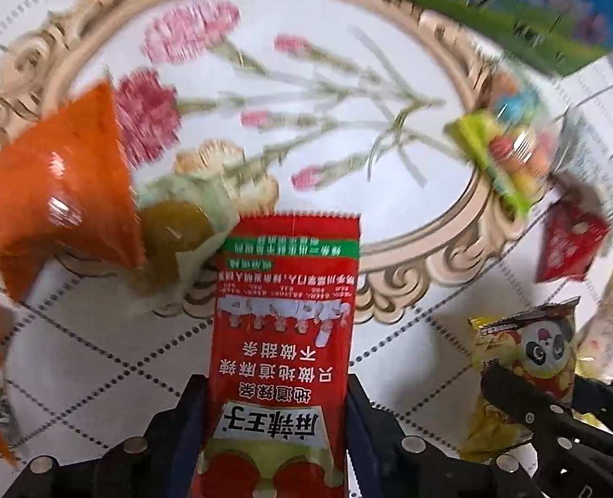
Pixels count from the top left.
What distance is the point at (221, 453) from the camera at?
9.2 centimeters
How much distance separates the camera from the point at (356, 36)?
14.4 centimeters
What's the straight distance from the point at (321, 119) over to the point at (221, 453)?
14.3 centimeters
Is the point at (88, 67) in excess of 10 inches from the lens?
no
